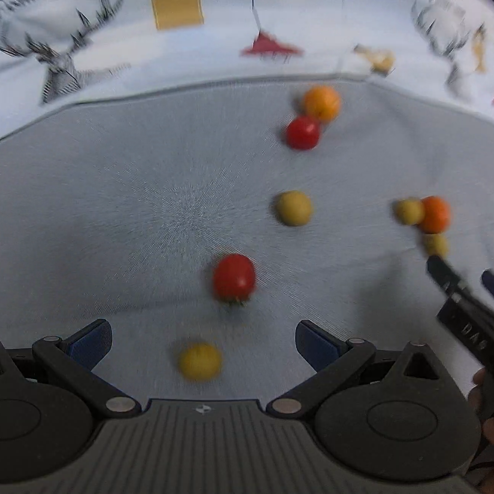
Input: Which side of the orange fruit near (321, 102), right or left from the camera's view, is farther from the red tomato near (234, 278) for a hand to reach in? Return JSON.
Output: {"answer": "right"}
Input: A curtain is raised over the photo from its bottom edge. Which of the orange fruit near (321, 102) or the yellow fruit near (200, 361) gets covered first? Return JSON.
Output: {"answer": "the yellow fruit"}
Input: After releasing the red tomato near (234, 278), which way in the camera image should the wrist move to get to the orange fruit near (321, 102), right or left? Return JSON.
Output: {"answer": "right"}
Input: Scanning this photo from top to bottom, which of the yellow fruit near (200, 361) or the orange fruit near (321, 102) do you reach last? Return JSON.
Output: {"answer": "the yellow fruit"}
